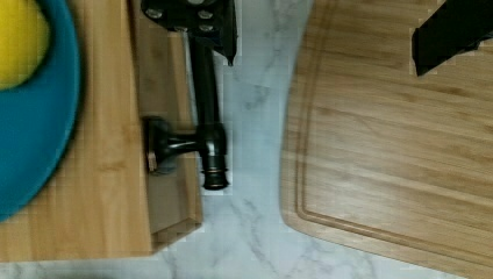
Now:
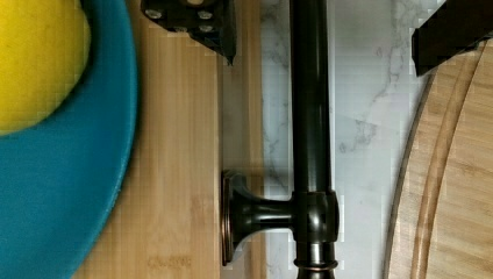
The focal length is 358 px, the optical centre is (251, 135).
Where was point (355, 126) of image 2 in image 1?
[254, 89]
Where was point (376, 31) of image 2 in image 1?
[263, 21]
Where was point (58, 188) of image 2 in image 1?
[38, 129]
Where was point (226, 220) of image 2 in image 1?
[148, 143]
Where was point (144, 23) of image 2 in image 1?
[86, 21]
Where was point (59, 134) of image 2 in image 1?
[36, 94]
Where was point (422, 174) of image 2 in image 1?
[296, 118]
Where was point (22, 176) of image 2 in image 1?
[14, 124]
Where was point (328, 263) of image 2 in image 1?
[221, 168]
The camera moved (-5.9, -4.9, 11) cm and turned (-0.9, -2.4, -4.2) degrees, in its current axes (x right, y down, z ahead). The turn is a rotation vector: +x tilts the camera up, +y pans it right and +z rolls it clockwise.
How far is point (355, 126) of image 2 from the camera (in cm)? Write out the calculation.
Match in image 1: (254, 89)
Lens distortion: small
With the camera's turn undone = (254, 89) rotated by (0.9, 2.4, 4.2) degrees = (273, 84)
Shift in x = 273 − 355 = -82 px
Pixels from centre = 273 − 251 = 22 px
Depth = (focal length × move right − pixels from centre × move ahead) ÷ shift = (358 × (-5.9) − 22 × 11) ÷ (-82) = (-2112.2 − 242) ÷ (-82) = -2354.2 ÷ (-82) = 28.7 cm
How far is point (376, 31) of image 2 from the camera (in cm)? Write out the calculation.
Match in image 1: (263, 21)
Lens distortion: small
With the camera's turn undone = (263, 21) rotated by (0.9, 2.4, 4.2) degrees = (287, 16)
Shift in x = 287 − 376 = -89 px
Pixels from centre = 287 − 251 = 36 px
Depth = (focal length × move right − pixels from centre × move ahead) ÷ shift = (358 × (-5.9) − 36 × 11) ÷ (-89) = (-2112.2 − 396) ÷ (-89) = -2508.2 ÷ (-89) = 28.2 cm
